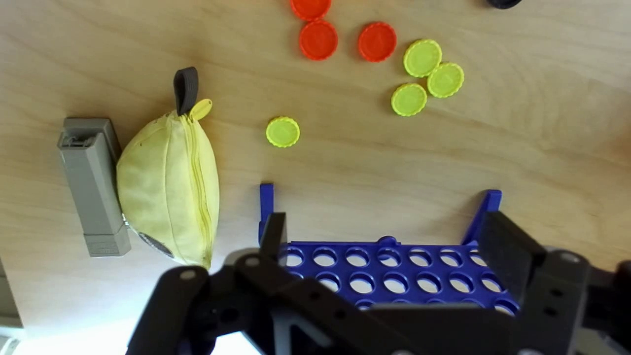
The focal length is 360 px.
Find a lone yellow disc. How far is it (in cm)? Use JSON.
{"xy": [282, 131], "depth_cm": 34.9}
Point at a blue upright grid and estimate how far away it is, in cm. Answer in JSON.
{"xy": [376, 270], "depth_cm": 36.9}
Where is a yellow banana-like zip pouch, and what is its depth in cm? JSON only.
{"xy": [167, 187], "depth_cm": 33.4}
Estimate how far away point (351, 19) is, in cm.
28.7
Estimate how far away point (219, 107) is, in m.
0.333
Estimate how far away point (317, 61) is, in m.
0.309
